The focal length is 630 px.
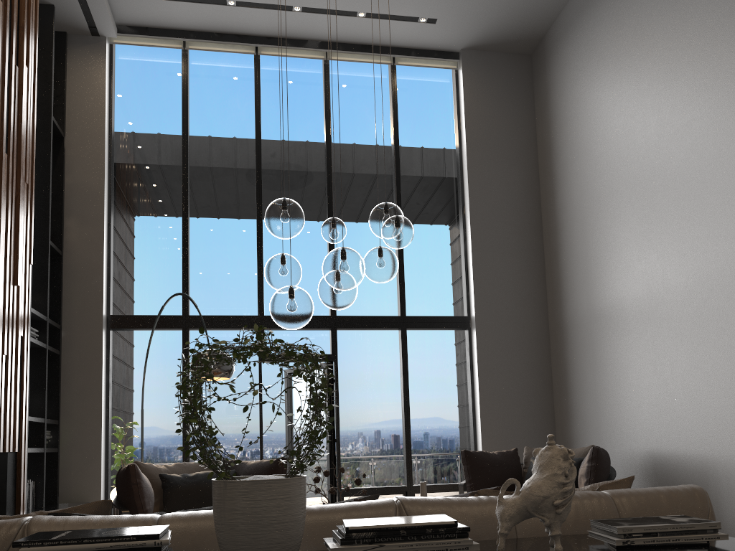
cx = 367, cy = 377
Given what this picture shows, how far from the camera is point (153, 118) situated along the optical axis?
7512 millimetres

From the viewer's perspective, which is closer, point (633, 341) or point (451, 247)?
point (633, 341)

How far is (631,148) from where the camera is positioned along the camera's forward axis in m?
6.05

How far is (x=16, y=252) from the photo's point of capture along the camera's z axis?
5.08 meters

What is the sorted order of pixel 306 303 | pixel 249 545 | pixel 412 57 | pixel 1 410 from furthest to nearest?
pixel 412 57 > pixel 1 410 > pixel 306 303 > pixel 249 545

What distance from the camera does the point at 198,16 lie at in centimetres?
725

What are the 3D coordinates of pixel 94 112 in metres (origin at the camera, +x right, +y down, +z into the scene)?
(-3.10, -3.01, 7.13)

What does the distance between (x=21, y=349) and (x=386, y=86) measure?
5496mm

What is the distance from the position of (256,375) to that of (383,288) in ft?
6.21

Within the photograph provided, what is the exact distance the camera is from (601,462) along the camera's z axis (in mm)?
5429

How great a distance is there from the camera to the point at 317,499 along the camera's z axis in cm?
758

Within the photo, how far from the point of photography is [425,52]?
315 inches

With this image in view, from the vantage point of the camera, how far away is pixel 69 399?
6.75 metres

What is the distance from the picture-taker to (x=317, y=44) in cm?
776

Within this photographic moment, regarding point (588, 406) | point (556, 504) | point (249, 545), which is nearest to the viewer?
point (249, 545)

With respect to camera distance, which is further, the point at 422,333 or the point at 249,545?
the point at 422,333

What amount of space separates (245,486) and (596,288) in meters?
6.12

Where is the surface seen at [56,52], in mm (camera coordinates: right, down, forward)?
(-3509, -3675, 7085)

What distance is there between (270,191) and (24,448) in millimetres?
4113

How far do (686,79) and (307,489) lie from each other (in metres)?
5.72

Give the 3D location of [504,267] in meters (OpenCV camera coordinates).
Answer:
(1.70, -1.37, 7.79)

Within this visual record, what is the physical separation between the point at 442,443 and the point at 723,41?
479 cm

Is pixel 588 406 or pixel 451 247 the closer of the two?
pixel 588 406
